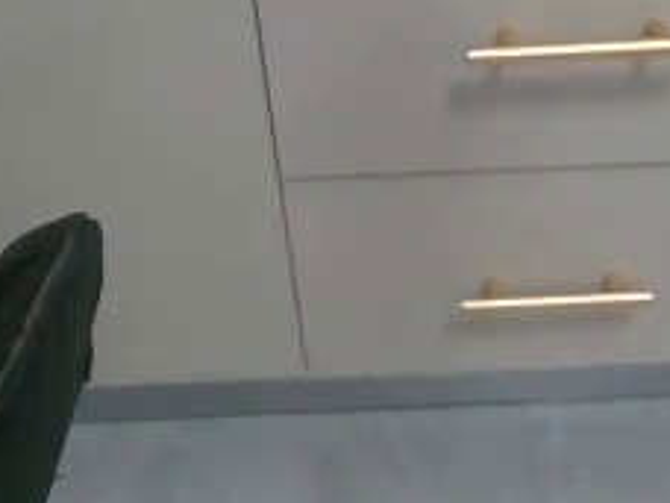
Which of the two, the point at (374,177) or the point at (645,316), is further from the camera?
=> point at (645,316)
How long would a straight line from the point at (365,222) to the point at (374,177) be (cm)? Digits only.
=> 4.4
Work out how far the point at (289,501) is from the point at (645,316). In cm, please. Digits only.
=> 35.0
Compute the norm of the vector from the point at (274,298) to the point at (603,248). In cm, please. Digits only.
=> 27.5
